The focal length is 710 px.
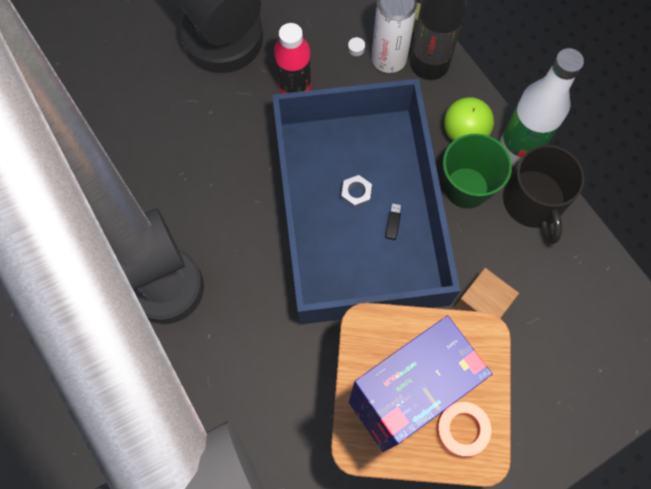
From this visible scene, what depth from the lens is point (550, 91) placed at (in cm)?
82.6

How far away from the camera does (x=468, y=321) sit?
77.6 centimetres

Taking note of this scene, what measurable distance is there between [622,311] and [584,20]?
131.3cm

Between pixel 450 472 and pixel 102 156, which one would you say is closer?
pixel 102 156

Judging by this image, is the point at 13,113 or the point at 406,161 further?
the point at 406,161

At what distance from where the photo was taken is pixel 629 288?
939 millimetres

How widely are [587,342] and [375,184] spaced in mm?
352

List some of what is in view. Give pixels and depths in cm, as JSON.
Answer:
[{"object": "bottle", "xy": [542, 107], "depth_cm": 84.8}, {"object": "block", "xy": [488, 295], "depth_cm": 88.3}, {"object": "box", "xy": [416, 384], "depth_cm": 58.6}, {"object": "cap", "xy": [356, 46], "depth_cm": 104.6}]

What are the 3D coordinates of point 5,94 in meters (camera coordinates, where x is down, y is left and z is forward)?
(-0.071, 0.151, 0.335)

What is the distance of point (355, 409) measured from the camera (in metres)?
0.715

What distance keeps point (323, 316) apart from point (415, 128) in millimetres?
295

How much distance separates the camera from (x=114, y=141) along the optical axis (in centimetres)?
101.0

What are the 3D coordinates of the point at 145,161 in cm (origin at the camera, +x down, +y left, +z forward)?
(-11.7, 25.4, 100.1)

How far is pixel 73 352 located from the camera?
0.342 meters

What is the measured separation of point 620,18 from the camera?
1.978 metres

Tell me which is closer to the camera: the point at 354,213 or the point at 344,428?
the point at 344,428

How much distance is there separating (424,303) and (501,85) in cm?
118.3

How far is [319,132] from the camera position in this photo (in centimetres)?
101.1
